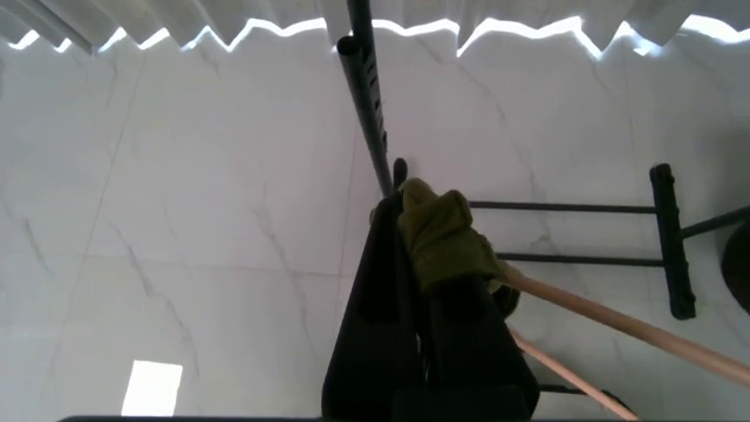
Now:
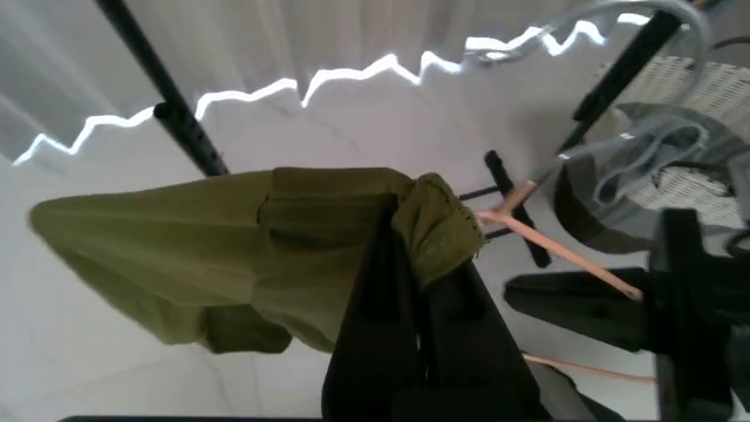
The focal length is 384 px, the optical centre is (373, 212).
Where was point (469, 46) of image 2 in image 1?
[685, 26]
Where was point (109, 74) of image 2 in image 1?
out of view
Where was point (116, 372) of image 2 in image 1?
[220, 264]
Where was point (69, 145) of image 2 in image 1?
[228, 42]
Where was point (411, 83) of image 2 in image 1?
[591, 57]
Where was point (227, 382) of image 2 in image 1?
[309, 310]
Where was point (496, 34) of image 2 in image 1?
[730, 17]
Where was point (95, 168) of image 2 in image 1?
[244, 70]
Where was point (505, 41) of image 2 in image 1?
[738, 29]
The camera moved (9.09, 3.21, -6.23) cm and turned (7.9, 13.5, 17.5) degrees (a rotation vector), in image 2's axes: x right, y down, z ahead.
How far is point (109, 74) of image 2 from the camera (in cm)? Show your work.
Match in image 1: out of view, so can't triangulate
Depth ≈ 114.2 cm
